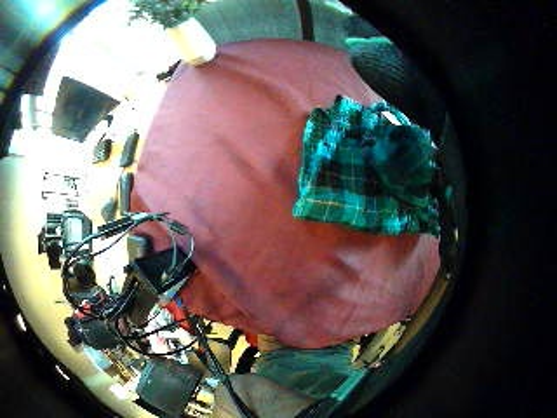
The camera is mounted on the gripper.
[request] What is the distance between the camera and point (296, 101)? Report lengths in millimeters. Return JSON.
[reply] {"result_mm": 162}
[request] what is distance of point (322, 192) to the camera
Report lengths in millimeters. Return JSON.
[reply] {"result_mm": 135}
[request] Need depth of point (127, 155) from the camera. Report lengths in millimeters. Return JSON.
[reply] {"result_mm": 364}
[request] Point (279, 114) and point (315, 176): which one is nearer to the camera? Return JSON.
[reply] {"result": "point (315, 176)"}
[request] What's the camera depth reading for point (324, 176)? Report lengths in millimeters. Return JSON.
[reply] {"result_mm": 137}
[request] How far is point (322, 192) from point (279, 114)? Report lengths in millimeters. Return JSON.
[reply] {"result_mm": 136}
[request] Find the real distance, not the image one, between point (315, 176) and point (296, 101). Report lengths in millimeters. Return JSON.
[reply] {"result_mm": 137}
